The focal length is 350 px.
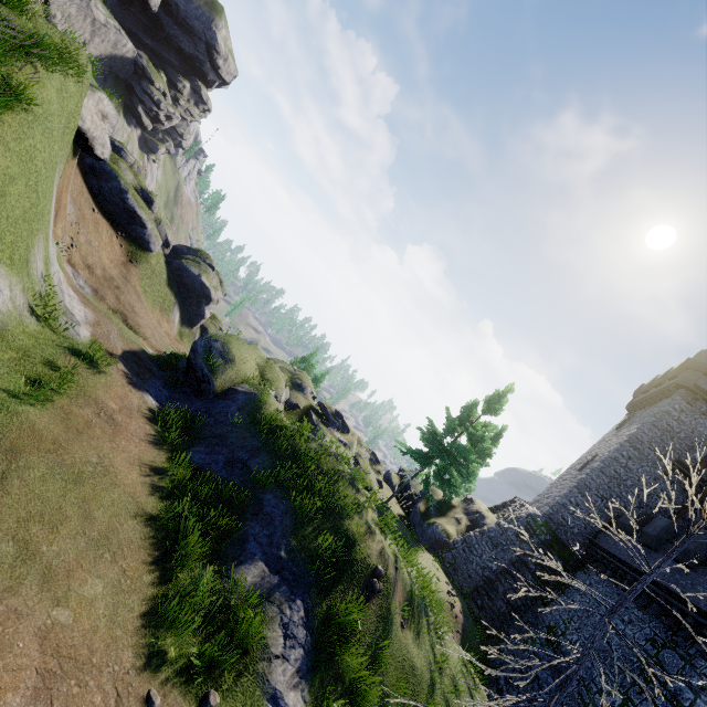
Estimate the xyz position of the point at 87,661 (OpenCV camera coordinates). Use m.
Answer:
(-3.93, 4.55, 5.22)

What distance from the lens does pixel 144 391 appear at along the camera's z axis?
13.6 meters

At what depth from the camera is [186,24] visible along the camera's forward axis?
5384 cm

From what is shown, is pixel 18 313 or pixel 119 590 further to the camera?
pixel 18 313

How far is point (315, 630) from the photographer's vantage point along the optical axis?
813cm

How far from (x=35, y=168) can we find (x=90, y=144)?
757cm

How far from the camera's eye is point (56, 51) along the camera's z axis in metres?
9.76

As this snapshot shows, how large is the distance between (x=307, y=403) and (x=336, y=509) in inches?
607

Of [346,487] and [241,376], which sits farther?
[241,376]

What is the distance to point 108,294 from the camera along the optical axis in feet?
67.4

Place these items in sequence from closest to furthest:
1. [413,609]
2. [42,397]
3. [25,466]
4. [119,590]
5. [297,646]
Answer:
1. [119,590]
2. [25,466]
3. [297,646]
4. [42,397]
5. [413,609]

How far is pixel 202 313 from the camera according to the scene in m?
32.5

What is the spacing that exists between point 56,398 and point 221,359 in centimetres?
677

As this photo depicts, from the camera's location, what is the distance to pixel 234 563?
28.1ft

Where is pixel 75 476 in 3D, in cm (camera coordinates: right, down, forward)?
(-605, 268, 770)

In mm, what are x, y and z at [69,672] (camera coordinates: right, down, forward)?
(-3983, 4462, 4949)

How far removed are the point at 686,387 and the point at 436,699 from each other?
26.9m

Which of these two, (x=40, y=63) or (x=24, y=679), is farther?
(x=40, y=63)

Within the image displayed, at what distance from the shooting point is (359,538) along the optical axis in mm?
10336

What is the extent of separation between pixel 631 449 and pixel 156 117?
7751 cm

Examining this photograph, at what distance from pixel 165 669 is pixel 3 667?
2365mm

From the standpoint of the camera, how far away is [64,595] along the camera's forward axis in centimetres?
567

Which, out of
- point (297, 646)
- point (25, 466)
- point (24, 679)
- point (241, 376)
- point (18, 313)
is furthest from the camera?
point (241, 376)
